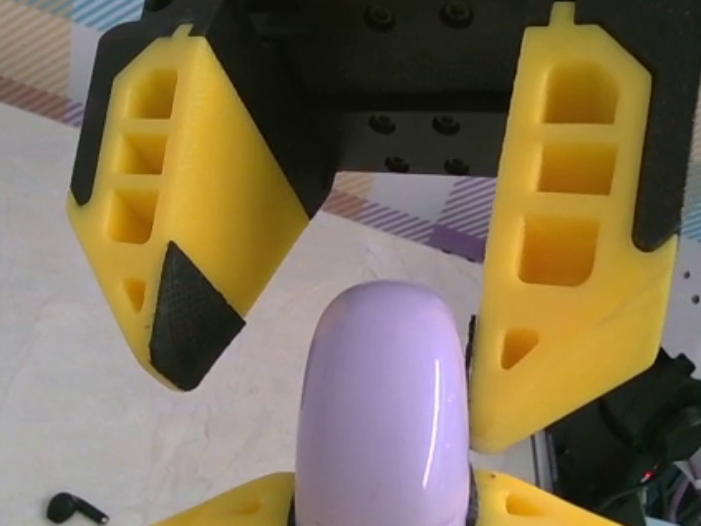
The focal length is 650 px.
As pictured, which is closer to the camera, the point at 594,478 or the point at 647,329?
the point at 647,329

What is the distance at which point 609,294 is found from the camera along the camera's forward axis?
0.285ft

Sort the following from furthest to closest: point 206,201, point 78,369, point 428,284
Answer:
point 428,284
point 78,369
point 206,201

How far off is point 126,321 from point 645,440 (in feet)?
1.343

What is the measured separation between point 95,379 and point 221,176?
1.197ft

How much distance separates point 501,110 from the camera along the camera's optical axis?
0.144 m

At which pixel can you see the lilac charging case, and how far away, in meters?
(377, 467), 0.066 meters

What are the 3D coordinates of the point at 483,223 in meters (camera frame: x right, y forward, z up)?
(0.156, 0.758, 0.047)

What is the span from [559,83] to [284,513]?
0.073 meters

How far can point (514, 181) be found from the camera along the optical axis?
3.73 inches

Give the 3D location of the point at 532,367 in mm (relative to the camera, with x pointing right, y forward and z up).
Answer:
(25, 89, -14)

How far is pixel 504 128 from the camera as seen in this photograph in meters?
0.147

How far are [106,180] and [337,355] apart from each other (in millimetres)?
69

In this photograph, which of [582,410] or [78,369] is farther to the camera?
[582,410]

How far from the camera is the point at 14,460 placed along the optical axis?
0.387 metres

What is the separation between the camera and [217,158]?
12.5 cm

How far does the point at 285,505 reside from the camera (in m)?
0.078

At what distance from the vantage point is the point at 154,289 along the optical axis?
4.41 inches
